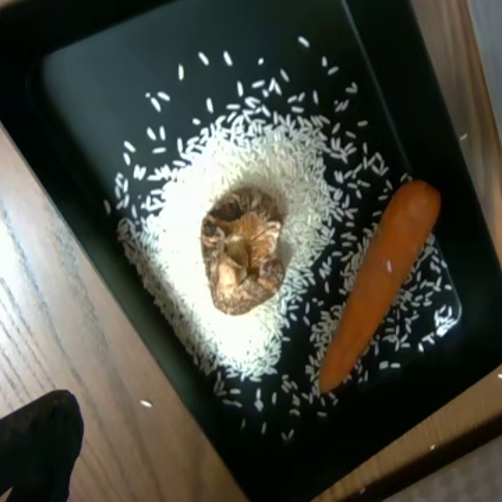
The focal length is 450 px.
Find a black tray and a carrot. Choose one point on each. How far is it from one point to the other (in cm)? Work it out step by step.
Black tray: at (366, 29), depth ≈ 24.5 cm
Carrot: at (412, 211), depth ≈ 25.1 cm
Offset across the image ≈ 10.2 cm
Depth offset = 25.1 − 24.5 = 0.6 cm
Distance = √(offset across the image² + depth offset²) = √(10.2² + 0.6²) = 10.2 cm
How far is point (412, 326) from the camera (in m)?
0.297
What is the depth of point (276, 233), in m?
0.238
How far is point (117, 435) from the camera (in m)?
0.252
